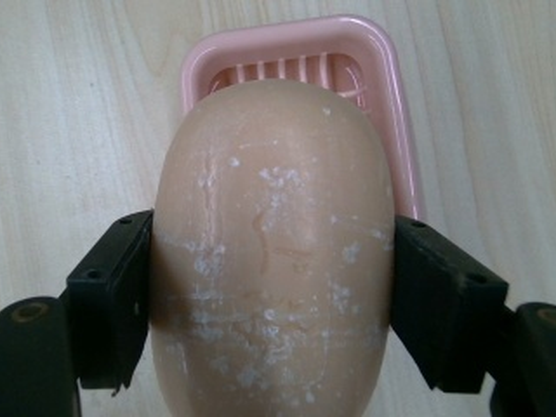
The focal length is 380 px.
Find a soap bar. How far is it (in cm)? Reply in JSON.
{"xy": [271, 252], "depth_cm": 7.4}
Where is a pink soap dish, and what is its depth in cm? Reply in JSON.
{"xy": [332, 52], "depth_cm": 14.7}
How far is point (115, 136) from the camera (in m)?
0.180
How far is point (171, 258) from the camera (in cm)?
7.9
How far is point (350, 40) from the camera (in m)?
0.144
